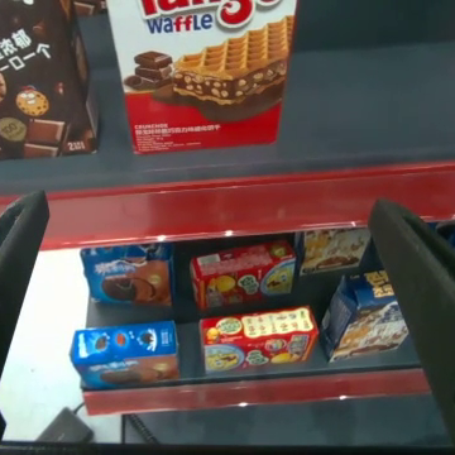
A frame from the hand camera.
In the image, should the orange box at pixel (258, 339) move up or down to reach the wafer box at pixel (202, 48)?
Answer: up
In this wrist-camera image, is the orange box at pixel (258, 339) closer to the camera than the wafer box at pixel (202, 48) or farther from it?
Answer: farther
